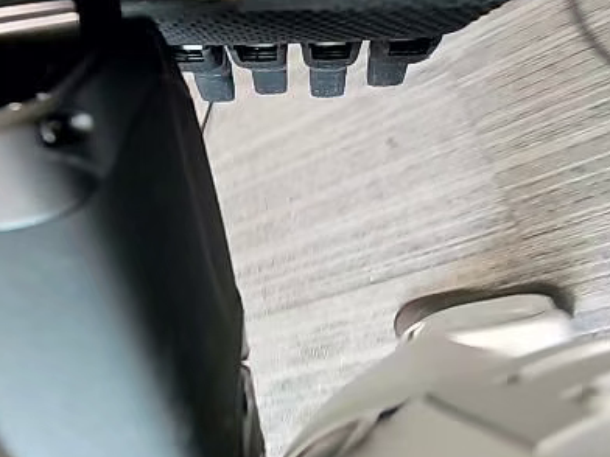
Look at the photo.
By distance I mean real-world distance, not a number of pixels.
- Between the point at column 142, row 383 and the point at column 598, row 64, what's the distance?
- Somewhere around 60.0 centimeters.
- How far away from the viewer does the point at column 142, row 383 sit?
- It's 6.8 centimeters away.
- Which is nearer to us in this shot, the point at column 165, row 294 or the point at column 556, row 348?
- The point at column 165, row 294 is closer to the camera.
